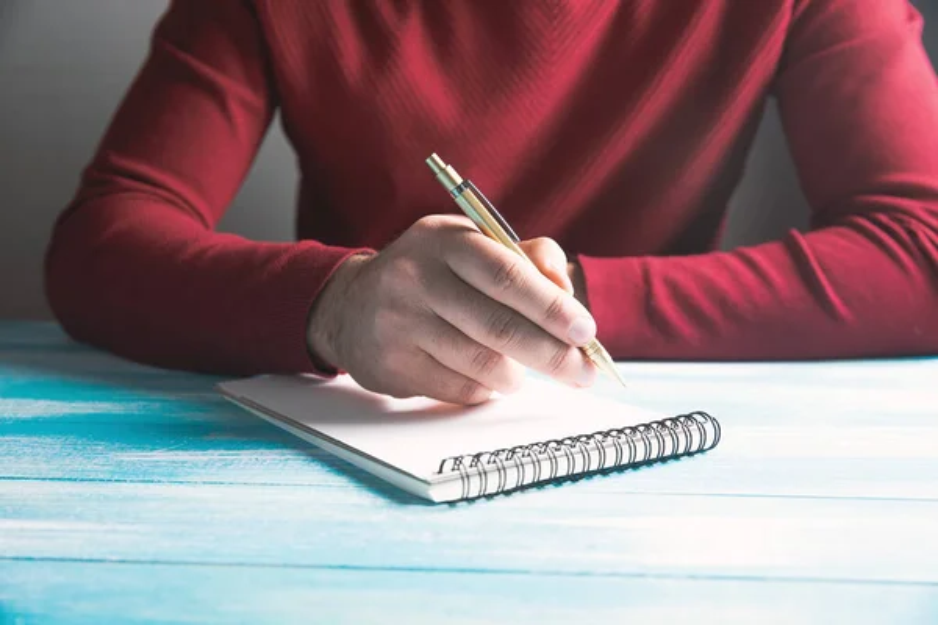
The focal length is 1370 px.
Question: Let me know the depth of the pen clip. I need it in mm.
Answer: 630 mm

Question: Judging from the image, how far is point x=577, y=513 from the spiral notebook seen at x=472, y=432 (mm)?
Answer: 88 mm

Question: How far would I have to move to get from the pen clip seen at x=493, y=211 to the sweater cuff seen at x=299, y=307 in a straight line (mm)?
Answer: 135 mm

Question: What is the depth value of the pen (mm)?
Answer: 631 mm

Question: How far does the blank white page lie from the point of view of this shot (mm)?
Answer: 629 mm

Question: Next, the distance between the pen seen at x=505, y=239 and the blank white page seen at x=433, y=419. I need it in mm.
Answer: 89 mm

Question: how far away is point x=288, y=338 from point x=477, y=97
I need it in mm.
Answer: 299 mm

